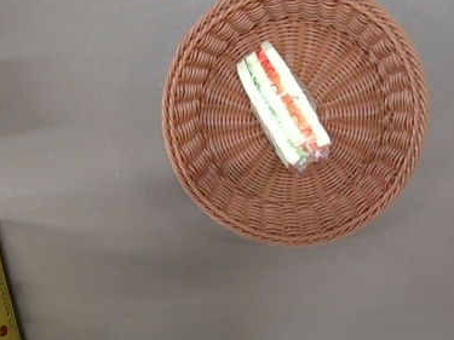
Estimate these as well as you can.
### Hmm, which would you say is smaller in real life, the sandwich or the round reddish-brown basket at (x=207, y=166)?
The sandwich

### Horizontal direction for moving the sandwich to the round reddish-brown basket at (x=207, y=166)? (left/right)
Left

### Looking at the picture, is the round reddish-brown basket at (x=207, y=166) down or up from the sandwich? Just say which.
Down

